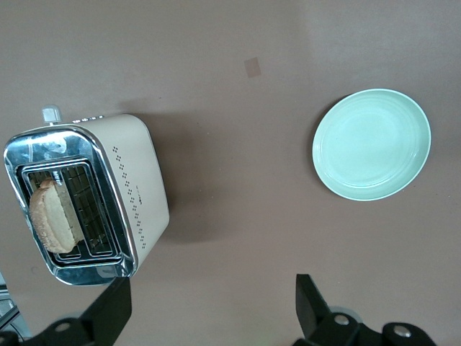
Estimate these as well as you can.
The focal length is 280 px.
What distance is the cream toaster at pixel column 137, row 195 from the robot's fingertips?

30.8 centimetres, roughly.

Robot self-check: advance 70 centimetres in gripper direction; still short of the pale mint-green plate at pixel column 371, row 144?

no

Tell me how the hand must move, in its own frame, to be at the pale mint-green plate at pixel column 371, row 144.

It's 26.0 centimetres to the right, 8.9 centimetres up and 34.6 centimetres forward in the gripper's frame.

